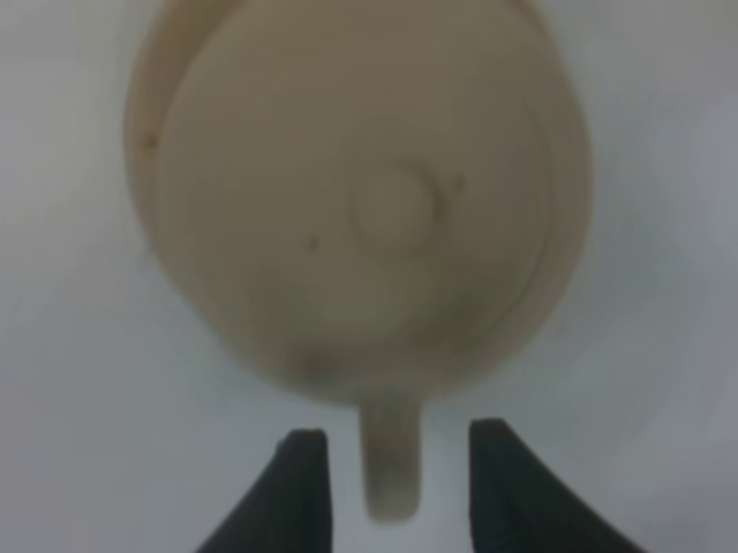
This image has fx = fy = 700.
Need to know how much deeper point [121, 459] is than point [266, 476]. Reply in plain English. Seen from the camera, point [121, 459] lies further off than point [266, 476] by about 9.7 cm.
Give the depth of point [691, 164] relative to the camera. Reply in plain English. In this image, the depth of point [691, 164] is roughly 19.7 cm.
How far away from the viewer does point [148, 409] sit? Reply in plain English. Along the camera's viewing axis, point [148, 409] is 19.3 cm out.
